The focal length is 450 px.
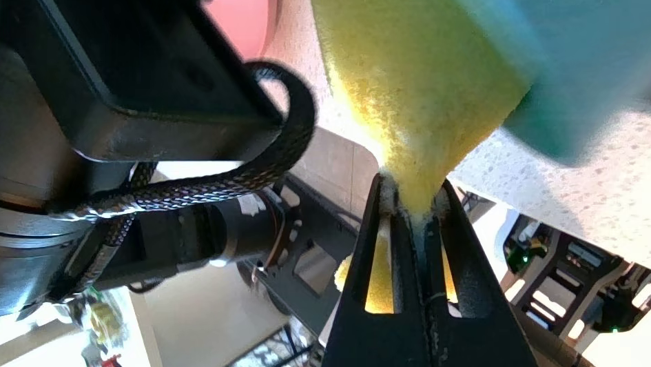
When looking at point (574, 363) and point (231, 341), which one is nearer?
point (574, 363)

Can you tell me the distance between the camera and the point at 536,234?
3.369 ft

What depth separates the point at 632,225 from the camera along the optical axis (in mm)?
276

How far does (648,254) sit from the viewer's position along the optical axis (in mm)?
275

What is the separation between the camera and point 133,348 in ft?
4.879

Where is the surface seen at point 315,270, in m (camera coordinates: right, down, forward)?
(-0.012, 0.111, 0.562)

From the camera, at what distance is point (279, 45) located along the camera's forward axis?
1.555ft

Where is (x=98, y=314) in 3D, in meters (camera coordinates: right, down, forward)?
(-0.728, 0.423, 1.483)

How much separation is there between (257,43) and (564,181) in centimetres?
32.4

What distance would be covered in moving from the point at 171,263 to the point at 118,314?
114.6cm

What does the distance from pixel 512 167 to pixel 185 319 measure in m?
1.796

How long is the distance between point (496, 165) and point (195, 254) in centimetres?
32.5

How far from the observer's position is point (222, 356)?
6.268 ft

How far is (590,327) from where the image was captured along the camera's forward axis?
1.001 m

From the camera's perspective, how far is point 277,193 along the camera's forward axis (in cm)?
58.3

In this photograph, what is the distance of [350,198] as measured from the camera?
184.7cm

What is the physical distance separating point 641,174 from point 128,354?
65.37 inches

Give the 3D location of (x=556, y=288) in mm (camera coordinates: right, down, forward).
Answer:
(525, 237, 953)

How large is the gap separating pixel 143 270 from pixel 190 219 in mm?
72
